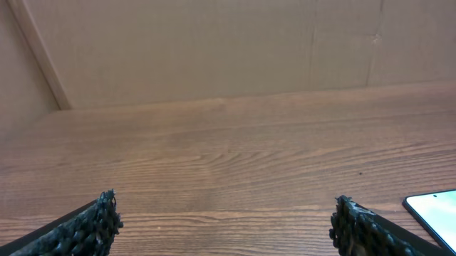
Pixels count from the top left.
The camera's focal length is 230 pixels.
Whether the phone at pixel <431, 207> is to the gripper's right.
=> Yep.
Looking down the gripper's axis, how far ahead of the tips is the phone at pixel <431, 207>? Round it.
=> Looks like 0.13 meters.
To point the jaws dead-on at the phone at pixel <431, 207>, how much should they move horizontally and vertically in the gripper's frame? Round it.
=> The gripper should go 0.23 meters to the right and 0.12 meters down.
